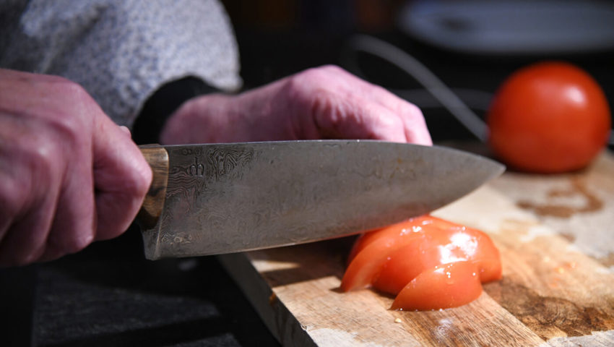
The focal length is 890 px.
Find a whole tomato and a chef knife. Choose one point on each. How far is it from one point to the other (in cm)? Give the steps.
Whole tomato: at (549, 118), depth ≈ 61.1 cm
Chef knife: at (293, 192), depth ≈ 44.2 cm
Offset in the image plane ≈ 17.9 cm
Depth offset = 61.1 - 44.2 = 16.9 cm
Straight-line distance = sqrt(offset in the image plane^2 + depth offset^2) = sqrt(17.9^2 + 16.9^2) = 24.6 cm
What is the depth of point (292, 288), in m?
0.447
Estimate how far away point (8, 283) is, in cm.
52.0
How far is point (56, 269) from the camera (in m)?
0.500
